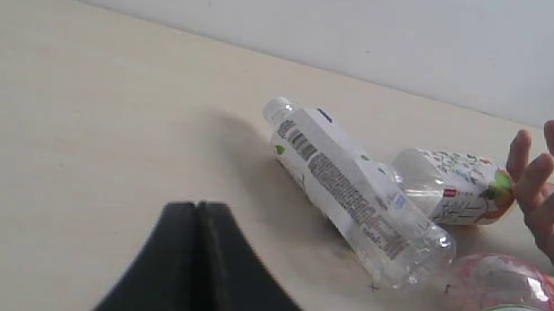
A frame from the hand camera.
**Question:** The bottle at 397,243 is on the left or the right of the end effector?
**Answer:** Right.

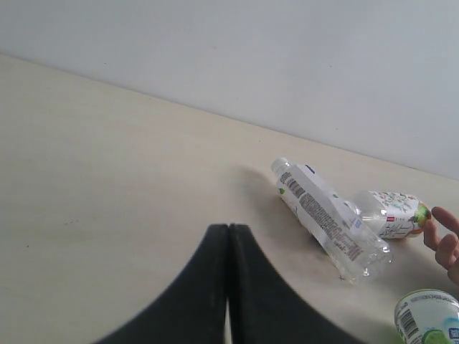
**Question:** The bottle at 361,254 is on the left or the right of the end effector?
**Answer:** Right.

